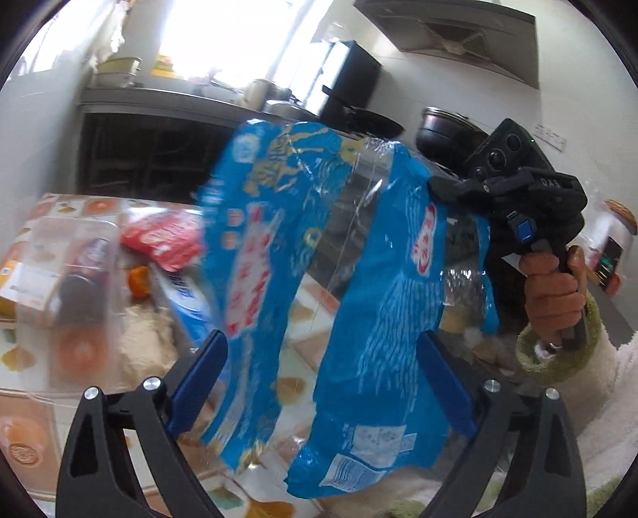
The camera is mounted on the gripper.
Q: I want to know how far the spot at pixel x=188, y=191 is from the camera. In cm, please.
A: 136.8 cm
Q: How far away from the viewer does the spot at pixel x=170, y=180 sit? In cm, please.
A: 126.0 cm
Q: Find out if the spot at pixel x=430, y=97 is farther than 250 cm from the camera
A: nope
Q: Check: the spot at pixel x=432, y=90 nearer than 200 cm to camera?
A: yep
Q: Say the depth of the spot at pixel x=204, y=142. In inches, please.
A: 48.9 in
